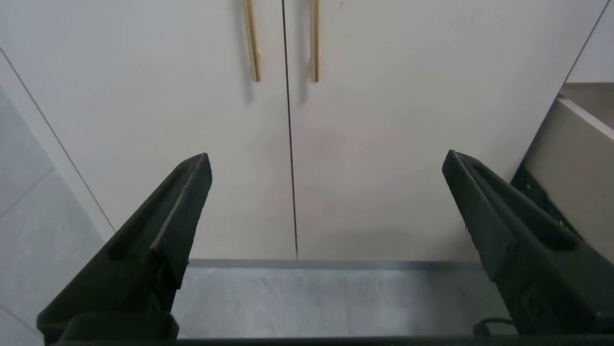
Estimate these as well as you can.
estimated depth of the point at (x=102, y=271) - 2.8 inches
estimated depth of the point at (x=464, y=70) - 17.3 inches
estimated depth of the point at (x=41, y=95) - 18.3 inches
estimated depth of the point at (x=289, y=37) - 16.2 inches
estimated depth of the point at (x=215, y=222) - 25.9 inches
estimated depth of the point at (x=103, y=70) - 17.3 inches
